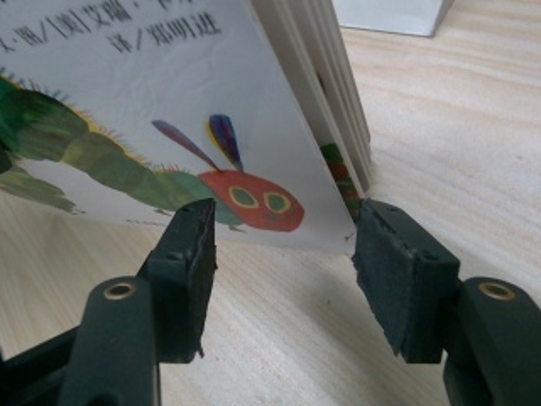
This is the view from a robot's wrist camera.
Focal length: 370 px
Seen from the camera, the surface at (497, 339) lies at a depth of 5.5 cm.
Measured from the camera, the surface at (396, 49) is 16.6 cm away.
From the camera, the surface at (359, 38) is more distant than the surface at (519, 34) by 3.0 cm.
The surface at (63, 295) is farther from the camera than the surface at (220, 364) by 4.5 cm.
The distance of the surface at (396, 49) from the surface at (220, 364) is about 15.3 cm.
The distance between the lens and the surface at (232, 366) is 13.8 cm.
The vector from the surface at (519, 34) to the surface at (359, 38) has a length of 6.4 cm.
